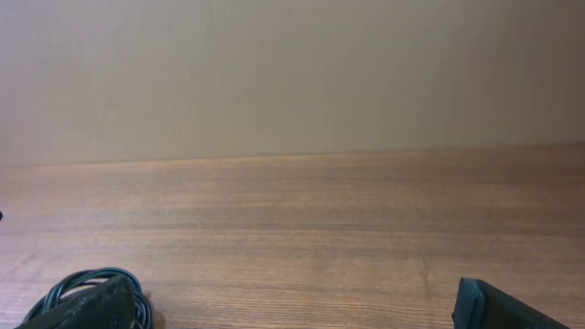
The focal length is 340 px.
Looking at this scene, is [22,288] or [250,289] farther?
[22,288]

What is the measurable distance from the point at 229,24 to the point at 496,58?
1.411 feet

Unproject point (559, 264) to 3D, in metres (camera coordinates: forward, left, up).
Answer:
(0.330, -0.267, -0.100)

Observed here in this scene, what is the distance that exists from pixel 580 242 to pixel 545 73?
0.993ft

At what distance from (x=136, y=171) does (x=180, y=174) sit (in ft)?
0.33

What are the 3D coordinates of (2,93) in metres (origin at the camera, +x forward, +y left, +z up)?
(0.668, 0.561, 0.137)

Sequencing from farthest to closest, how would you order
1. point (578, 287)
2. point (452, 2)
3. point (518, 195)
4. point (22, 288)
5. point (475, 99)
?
point (475, 99), point (452, 2), point (518, 195), point (22, 288), point (578, 287)

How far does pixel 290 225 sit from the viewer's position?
0.44m

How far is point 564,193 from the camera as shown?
0.44 m

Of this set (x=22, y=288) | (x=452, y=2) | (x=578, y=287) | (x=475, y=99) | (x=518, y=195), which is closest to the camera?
(x=578, y=287)

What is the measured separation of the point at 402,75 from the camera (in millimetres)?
558

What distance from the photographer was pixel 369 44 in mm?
543

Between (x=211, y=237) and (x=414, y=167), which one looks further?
(x=414, y=167)

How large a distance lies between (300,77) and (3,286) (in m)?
0.49

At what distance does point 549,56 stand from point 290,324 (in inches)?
21.73

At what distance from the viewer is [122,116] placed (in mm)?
659

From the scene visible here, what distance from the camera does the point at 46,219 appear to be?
0.52 m

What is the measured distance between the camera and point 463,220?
0.41 meters

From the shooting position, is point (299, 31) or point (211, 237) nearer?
point (211, 237)

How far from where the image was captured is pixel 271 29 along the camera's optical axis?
1.810 ft

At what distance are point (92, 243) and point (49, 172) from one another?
34.3cm

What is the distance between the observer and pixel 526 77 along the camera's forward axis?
535 mm

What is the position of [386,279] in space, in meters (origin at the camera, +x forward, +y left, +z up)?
(0.337, -0.095, -0.116)
